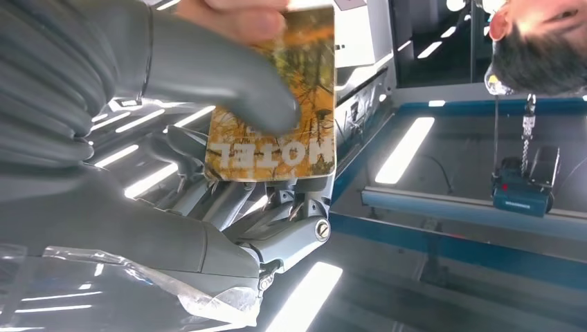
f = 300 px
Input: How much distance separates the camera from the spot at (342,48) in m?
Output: 4.71 m
